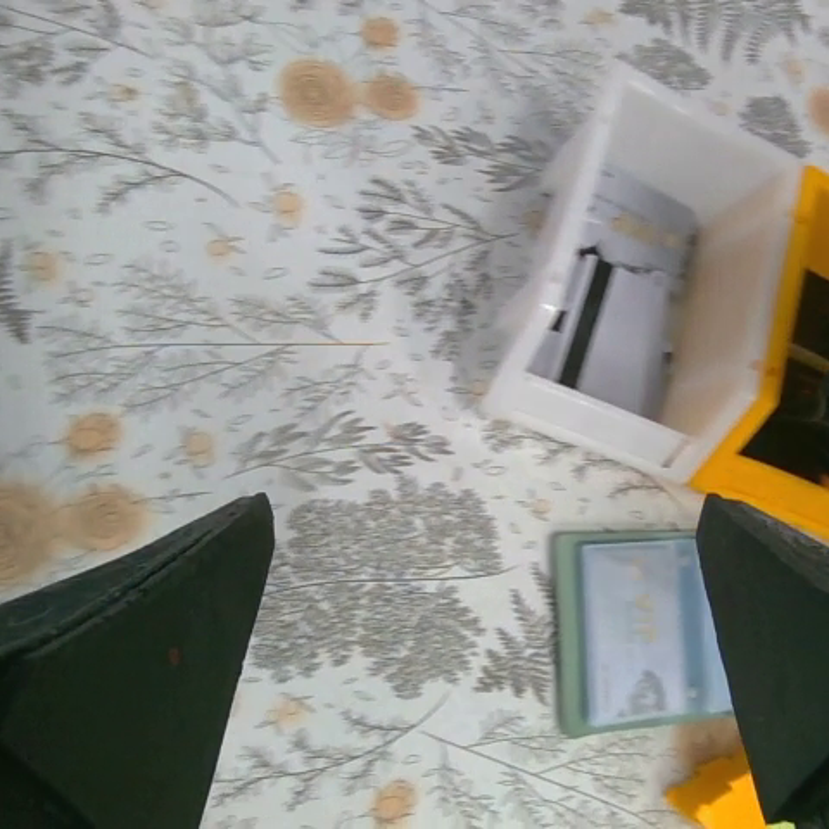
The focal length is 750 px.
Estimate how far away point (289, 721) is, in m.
0.341
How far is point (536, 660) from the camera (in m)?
0.385
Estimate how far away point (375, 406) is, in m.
0.378
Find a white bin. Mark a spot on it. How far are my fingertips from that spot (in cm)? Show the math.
Where the fingertips would meet: at (490, 516), depth ≈ 14.9 cm
White bin: at (657, 137), depth ≈ 39.9 cm
Ahead = object depth - fingertip depth = 39.9 - 14.9 = 25.0 cm
Right of the fingertips ≈ 8.6 cm
Down from the fingertips ≈ -17.2 cm
Total distance = √(ahead² + right² + down²) = √(25.0² + 8.6² + (-17.2)²) = 31.5 cm
